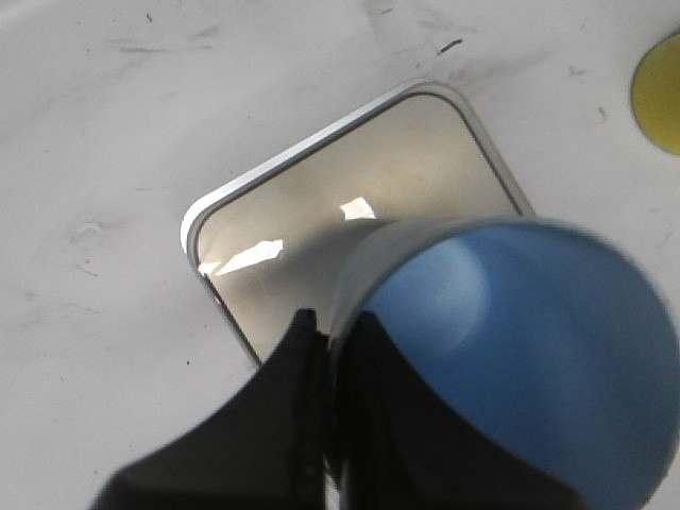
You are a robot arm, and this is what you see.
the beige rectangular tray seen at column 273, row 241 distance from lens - 220mm.
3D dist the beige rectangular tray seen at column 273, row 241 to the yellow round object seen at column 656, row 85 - 200mm.
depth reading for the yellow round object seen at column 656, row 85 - 256mm.
